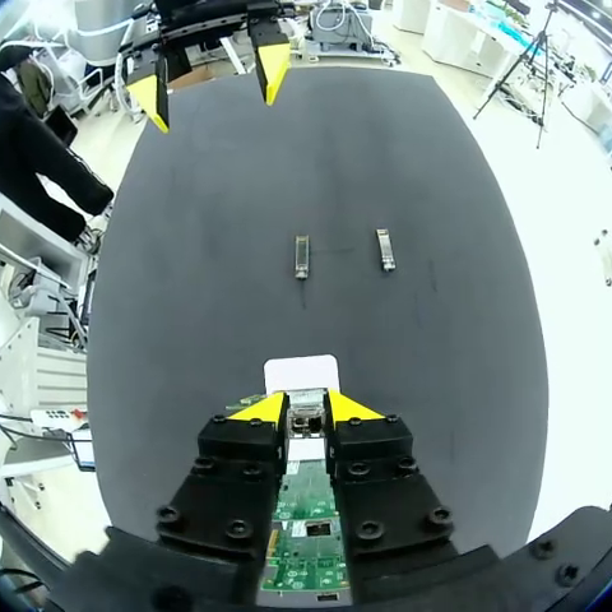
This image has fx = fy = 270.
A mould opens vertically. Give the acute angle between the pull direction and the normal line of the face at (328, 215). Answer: 0 deg.
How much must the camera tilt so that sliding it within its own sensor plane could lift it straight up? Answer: 76 deg.
